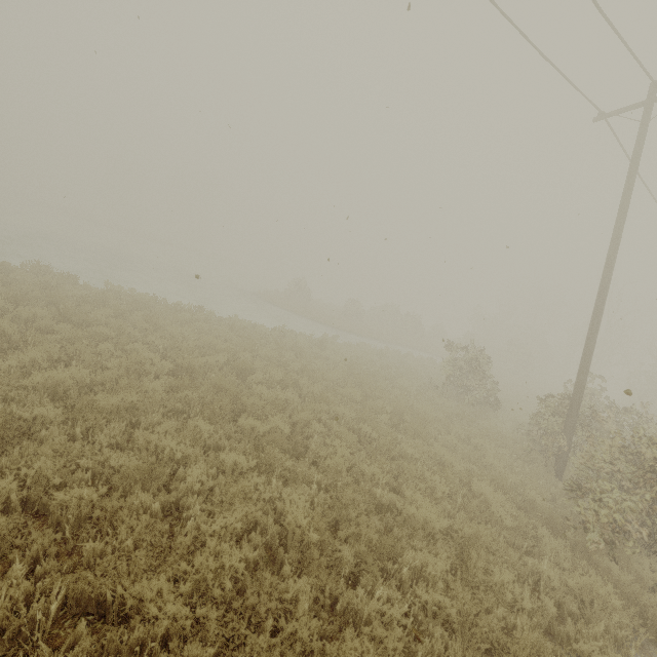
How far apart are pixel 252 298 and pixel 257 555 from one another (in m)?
25.9

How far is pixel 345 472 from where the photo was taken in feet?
20.0

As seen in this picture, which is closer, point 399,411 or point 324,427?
point 324,427

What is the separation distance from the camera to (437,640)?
3850 mm

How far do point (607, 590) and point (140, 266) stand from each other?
2995 centimetres

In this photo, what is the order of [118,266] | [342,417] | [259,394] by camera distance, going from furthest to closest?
[118,266]
[342,417]
[259,394]

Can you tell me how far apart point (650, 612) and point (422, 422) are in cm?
545

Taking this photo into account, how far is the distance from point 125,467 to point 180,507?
1022mm

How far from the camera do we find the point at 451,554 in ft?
17.5

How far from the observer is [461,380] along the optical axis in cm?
1489

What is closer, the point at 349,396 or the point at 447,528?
the point at 447,528

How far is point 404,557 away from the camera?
4.61 metres

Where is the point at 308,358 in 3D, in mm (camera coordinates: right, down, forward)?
(-804, 1216, 13195)

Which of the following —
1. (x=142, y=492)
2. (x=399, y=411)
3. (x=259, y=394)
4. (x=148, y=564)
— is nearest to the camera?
(x=148, y=564)

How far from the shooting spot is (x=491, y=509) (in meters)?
6.52

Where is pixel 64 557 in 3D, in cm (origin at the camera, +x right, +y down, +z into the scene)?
(-293, 254, 364)

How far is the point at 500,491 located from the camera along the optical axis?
7.86 m

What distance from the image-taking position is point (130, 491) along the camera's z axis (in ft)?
14.7

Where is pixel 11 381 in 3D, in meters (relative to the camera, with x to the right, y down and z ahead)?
(-5.39, 0.90, 5.59)

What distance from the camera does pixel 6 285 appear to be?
10.8 meters

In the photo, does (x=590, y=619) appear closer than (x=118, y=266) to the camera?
Yes
